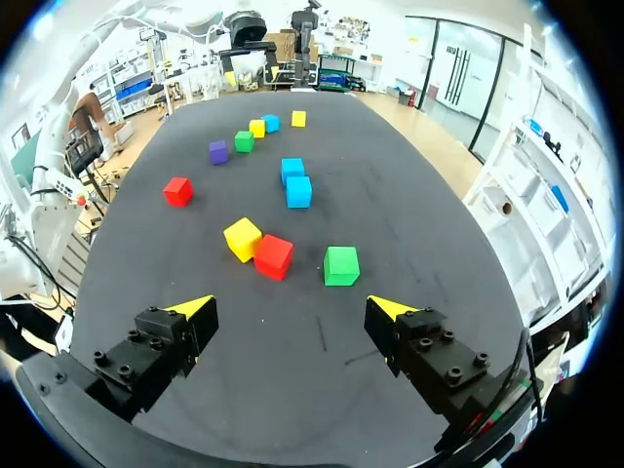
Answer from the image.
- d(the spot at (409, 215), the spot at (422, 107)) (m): 4.662
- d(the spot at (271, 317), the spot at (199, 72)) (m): 2.407
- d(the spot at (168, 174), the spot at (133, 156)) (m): 2.428
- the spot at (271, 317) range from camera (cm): 18.4
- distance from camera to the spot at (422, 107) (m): 3.286
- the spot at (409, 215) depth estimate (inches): 11.0
